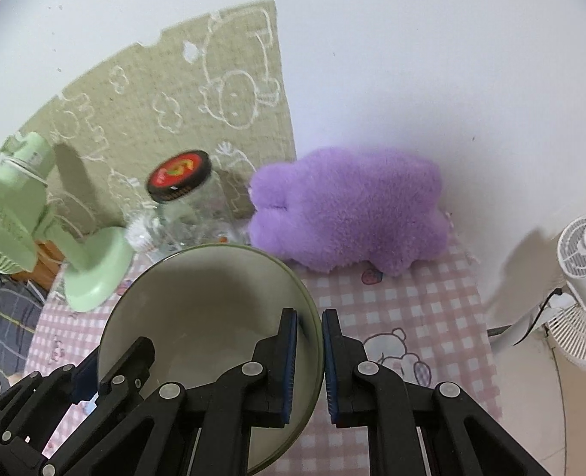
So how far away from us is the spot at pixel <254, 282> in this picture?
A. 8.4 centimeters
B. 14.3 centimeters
B.
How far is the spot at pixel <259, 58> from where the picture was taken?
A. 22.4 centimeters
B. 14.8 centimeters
A.
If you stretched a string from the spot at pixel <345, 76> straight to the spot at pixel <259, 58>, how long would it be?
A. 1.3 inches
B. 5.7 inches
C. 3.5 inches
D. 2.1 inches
C.
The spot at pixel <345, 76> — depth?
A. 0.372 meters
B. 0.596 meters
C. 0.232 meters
C.
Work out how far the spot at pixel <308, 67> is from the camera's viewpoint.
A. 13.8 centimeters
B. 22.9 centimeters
B.
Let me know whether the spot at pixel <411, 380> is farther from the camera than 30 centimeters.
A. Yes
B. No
B.
